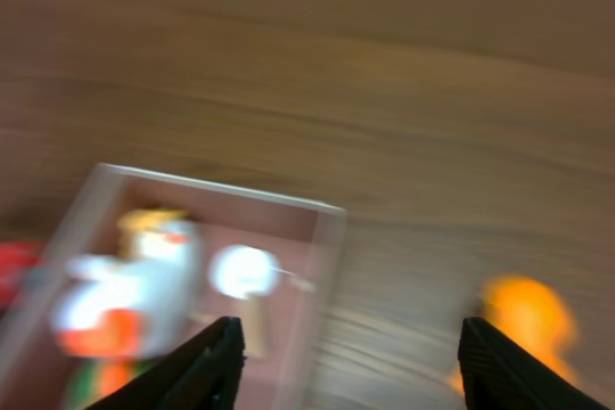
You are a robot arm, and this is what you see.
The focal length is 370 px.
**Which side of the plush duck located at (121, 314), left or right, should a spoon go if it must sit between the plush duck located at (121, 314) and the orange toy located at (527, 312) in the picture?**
right

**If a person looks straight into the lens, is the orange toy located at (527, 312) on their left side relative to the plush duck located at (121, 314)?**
yes

